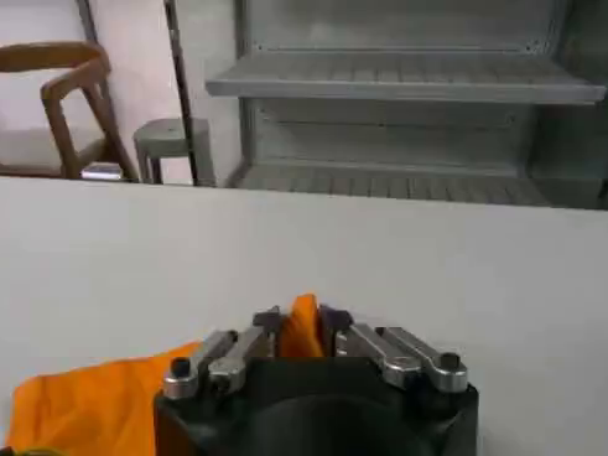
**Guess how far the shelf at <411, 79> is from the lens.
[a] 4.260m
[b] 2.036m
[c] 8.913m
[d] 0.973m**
d

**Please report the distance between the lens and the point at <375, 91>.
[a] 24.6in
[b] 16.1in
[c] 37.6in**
c

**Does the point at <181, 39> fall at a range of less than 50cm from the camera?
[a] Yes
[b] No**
b

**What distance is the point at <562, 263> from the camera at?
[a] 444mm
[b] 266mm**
b

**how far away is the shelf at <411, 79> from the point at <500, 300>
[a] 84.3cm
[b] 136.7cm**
a

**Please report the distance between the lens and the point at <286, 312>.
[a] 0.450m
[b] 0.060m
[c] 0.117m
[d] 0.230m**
d

